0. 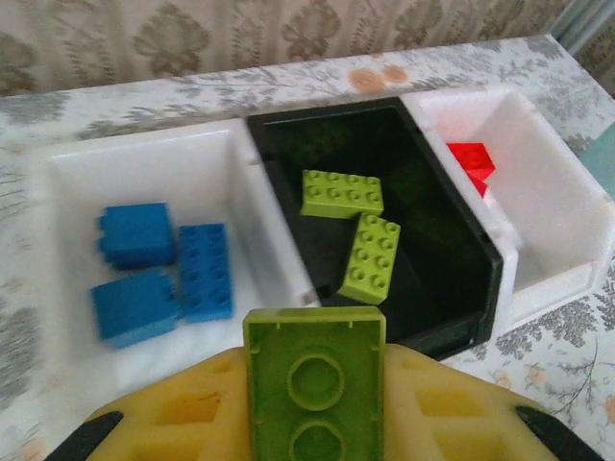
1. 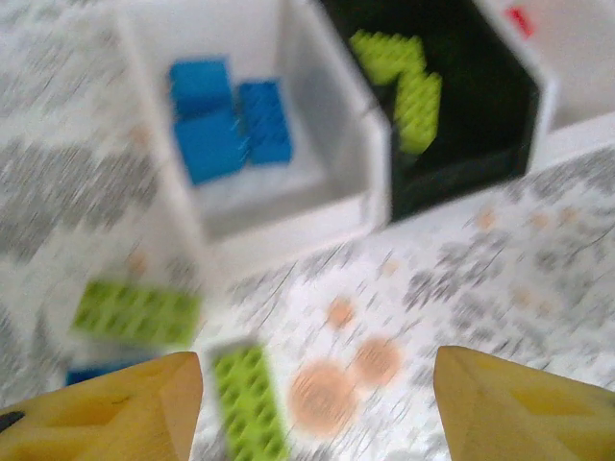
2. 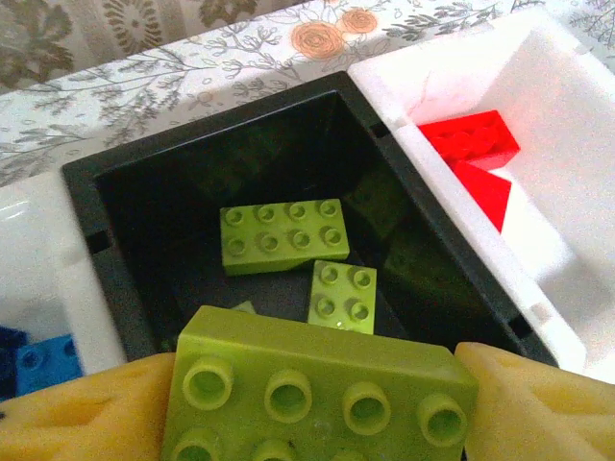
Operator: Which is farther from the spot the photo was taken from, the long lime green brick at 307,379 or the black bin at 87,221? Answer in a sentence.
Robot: Between the long lime green brick at 307,379 and the black bin at 87,221, the one lying at greater depth is the black bin.
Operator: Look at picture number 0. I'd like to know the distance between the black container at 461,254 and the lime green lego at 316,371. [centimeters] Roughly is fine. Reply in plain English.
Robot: Straight-line distance, the black container at 461,254 to the lime green lego at 316,371: 19 cm.
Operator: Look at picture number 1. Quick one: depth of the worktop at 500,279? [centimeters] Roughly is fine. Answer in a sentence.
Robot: Relative to the camera, the worktop at 500,279 sits at a depth of 27 cm.
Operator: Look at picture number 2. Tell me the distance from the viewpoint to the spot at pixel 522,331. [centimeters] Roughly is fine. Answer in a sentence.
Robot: The spot at pixel 522,331 sits 12 cm from the camera.
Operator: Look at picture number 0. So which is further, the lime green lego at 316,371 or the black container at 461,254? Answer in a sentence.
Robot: Of the lime green lego at 316,371 and the black container at 461,254, the more distant from the viewpoint is the black container.
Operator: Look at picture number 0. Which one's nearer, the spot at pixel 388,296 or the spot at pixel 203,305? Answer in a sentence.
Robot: Of the spot at pixel 388,296 and the spot at pixel 203,305, the shallower in depth is the spot at pixel 203,305.
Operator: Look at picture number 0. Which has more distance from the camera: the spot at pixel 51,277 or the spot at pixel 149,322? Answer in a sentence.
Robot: Of the spot at pixel 149,322 and the spot at pixel 51,277, the one sitting further away is the spot at pixel 149,322.
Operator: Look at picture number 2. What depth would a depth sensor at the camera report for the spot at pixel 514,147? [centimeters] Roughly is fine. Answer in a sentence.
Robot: The photo places the spot at pixel 514,147 at a depth of 22 cm.
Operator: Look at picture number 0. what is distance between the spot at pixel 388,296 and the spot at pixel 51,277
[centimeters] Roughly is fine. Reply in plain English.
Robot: Straight-line distance, the spot at pixel 388,296 to the spot at pixel 51,277: 21 cm.
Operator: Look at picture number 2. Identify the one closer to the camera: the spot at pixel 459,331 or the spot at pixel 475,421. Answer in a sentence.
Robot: The spot at pixel 459,331 and the spot at pixel 475,421 differ in depth, and the closer of them is the spot at pixel 475,421.
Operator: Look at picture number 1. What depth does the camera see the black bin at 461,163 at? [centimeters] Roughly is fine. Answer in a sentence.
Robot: The black bin at 461,163 appears at a camera distance of 25 cm.
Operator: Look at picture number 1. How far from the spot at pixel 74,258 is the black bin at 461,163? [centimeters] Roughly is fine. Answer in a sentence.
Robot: The estimated distance from the spot at pixel 74,258 to the black bin at 461,163 is 26 cm.
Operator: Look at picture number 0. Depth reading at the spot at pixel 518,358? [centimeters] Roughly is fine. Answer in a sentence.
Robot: In camera coordinates, the spot at pixel 518,358 has a depth of 28 cm.
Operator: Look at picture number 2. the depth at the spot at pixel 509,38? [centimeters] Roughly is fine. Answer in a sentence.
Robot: The spot at pixel 509,38 is at a depth of 19 cm.
